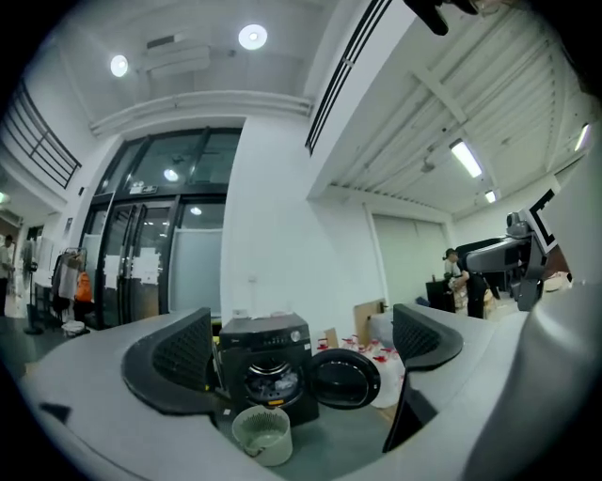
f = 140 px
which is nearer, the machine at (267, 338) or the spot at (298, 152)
The machine at (267, 338)
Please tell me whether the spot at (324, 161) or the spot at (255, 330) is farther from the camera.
The spot at (324, 161)
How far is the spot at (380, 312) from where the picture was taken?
Approx. 1.90 m
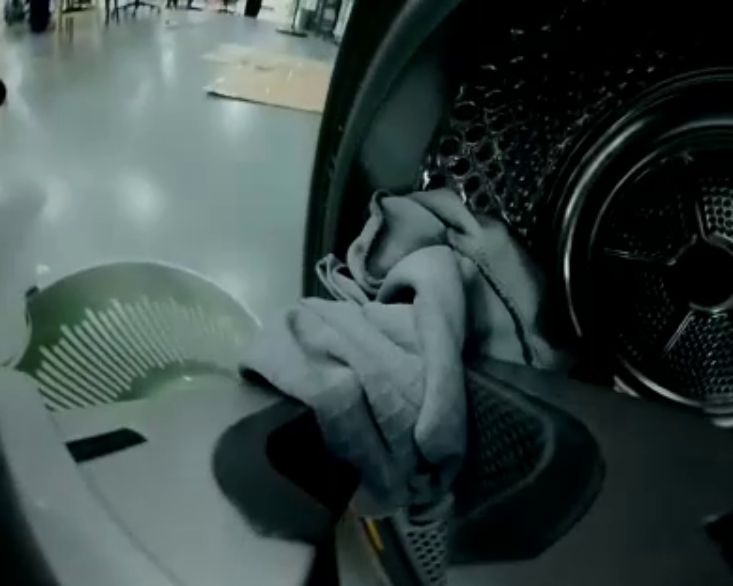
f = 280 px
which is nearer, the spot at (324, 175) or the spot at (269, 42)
The spot at (324, 175)
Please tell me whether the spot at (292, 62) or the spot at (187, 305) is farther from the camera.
The spot at (292, 62)
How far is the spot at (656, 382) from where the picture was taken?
Approx. 0.33 m
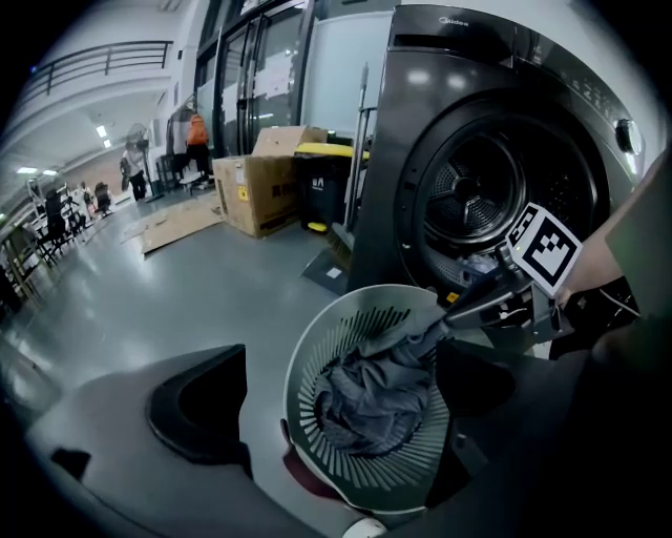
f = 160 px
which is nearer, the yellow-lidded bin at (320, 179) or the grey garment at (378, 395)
The grey garment
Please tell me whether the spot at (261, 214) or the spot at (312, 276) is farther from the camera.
The spot at (261, 214)
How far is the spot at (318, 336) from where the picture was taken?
Approx. 0.26 m
